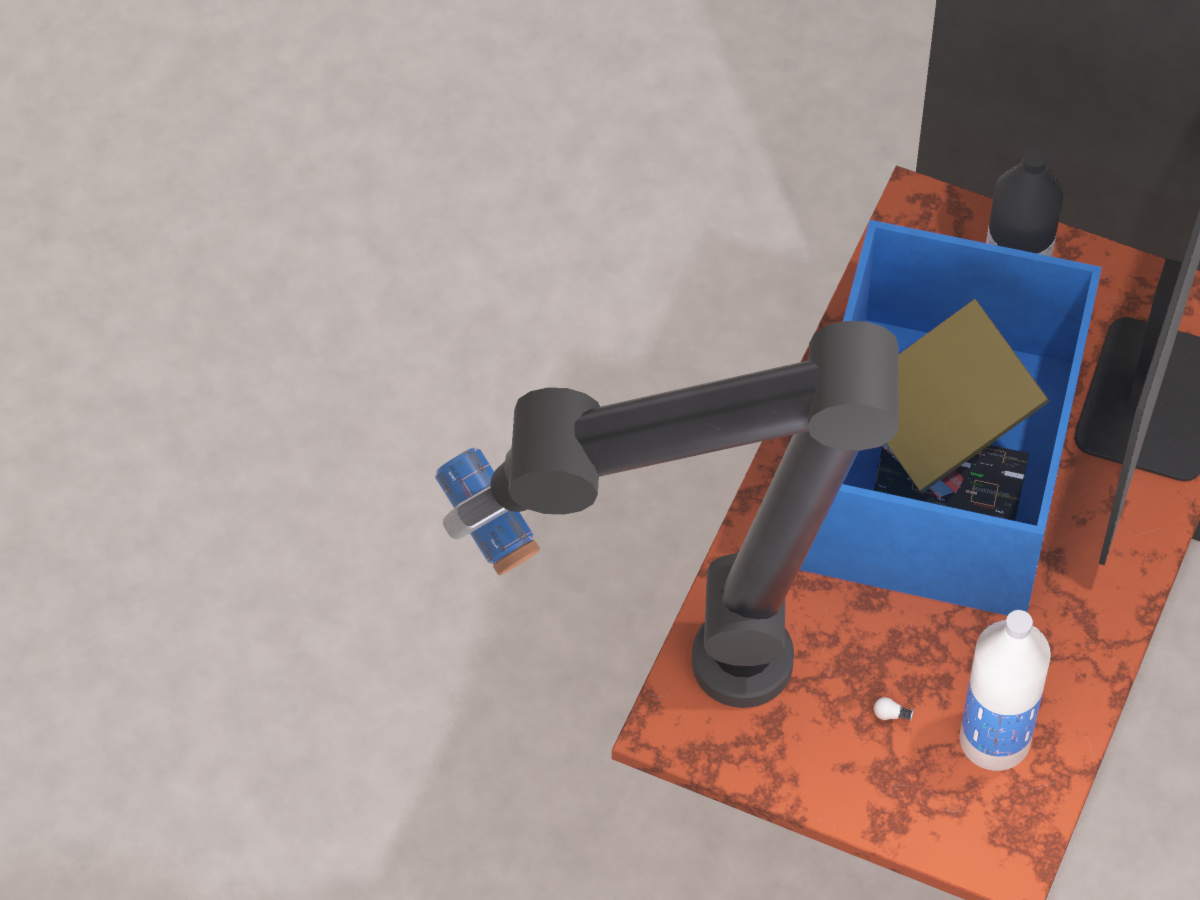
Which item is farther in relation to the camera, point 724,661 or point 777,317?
point 777,317

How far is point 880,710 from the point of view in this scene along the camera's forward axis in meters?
4.075

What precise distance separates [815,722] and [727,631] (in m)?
0.220

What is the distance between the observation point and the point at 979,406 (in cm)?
409.8

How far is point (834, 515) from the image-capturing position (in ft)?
13.329

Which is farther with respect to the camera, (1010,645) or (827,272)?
(827,272)

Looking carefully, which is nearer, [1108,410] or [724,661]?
[724,661]

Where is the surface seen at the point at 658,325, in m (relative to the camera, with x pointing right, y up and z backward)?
(0.097, 0.207, -5.483)

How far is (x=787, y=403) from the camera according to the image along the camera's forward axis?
353.1cm

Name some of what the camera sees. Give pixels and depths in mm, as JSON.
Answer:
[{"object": "jar", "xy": [499, 533], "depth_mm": 3801}, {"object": "box", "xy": [958, 395], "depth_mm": 4108}]

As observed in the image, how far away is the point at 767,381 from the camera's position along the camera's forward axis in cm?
354.2

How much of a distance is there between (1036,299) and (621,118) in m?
1.588

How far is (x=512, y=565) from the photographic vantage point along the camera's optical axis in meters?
3.802

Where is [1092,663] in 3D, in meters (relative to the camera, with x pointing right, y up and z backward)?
(0.617, -0.268, -4.131)

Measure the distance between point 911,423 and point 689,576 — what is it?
3.846 feet

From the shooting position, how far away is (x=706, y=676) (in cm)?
408.9

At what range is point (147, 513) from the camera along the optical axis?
5312 millimetres

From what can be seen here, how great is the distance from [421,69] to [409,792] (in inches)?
54.47
